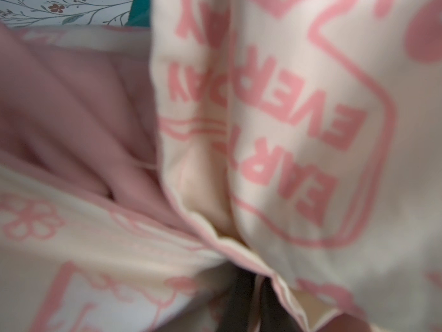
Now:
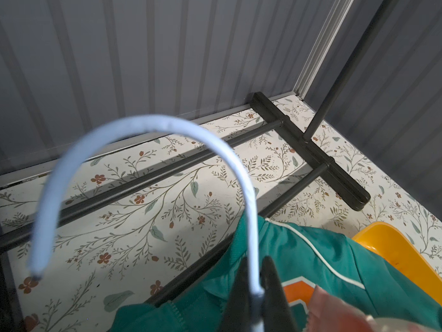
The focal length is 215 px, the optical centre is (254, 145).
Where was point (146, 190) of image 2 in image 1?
[68, 1]
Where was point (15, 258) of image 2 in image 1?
out of view
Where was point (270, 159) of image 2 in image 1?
hidden
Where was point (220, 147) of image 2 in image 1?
moved
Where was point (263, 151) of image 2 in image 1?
hidden
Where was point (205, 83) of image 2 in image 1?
out of view
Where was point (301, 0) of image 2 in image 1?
out of view
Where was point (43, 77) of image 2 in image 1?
out of view
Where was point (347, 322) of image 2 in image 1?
moved
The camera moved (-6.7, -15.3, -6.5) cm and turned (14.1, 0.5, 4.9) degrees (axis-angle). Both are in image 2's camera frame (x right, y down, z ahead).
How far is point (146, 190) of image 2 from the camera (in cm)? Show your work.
Match in image 1: (68, 1)
Lens distortion: small, but non-square pixels can throw off triangulation
Depth by eye ~ 37.2 cm
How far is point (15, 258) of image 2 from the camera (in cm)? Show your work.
Match in image 1: out of view, so can't triangulate
Depth by eye ~ 26.5 cm
